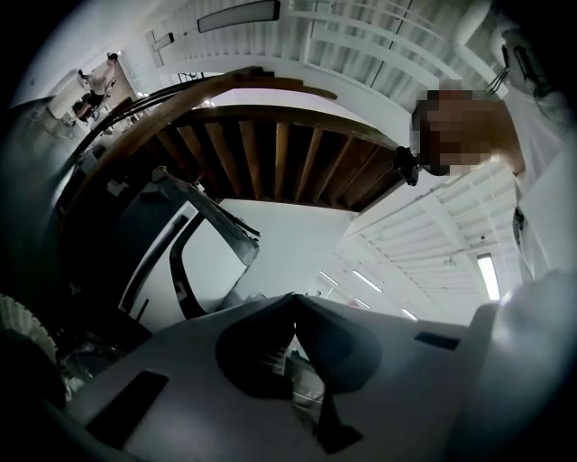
| nearest pick (the surface at x=300, y=275, the surface at x=398, y=279) | surface at x=300, y=275 |
| viewer distance to the surface at x=235, y=200 (meters) | 1.90 |
| measured depth of the surface at x=377, y=207 (meters) | 1.53 |
